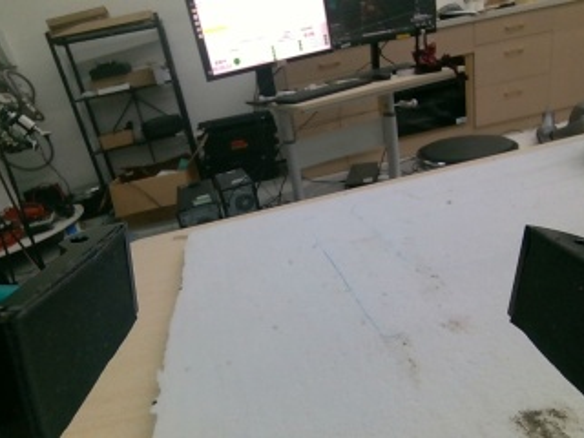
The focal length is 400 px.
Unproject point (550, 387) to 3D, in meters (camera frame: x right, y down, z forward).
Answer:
(0.126, 0.082, 0.194)

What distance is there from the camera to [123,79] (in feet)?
9.121

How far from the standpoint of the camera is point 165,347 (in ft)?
0.935

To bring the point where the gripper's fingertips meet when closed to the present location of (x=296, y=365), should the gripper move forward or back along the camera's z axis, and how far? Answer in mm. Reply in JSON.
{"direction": "forward", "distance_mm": 125}

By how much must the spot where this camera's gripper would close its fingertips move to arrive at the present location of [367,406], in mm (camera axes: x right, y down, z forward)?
(32, 88, 89)

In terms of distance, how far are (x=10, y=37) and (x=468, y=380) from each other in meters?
3.508

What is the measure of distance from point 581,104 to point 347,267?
3165 millimetres

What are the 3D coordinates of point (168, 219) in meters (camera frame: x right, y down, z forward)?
(-0.794, 0.006, 2.534)

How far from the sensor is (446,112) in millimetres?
2862

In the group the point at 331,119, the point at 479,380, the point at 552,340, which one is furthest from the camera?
the point at 331,119

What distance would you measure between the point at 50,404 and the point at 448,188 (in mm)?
452

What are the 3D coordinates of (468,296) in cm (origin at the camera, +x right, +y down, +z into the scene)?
(11.9, 5.3, 27.1)

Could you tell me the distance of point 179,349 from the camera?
273mm

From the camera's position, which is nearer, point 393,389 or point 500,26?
point 393,389

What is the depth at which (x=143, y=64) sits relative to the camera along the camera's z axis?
2913 mm

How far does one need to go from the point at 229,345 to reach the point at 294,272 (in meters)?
0.096

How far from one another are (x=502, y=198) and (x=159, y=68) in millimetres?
2855

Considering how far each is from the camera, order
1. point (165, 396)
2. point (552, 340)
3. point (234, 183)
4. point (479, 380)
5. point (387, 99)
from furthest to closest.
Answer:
point (387, 99) > point (234, 183) > point (165, 396) > point (479, 380) > point (552, 340)

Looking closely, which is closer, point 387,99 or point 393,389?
point 393,389

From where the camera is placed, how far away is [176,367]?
0.840ft

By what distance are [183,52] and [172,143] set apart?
67.4 centimetres

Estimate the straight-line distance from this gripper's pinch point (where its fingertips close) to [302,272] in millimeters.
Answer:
230

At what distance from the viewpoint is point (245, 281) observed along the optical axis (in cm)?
34.3

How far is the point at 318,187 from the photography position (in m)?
2.647

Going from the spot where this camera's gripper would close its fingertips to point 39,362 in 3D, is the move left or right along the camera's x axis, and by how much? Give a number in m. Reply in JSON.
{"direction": "left", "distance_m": 0.045}

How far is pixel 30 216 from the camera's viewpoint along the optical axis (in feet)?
7.694

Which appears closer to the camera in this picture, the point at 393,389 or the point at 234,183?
the point at 393,389
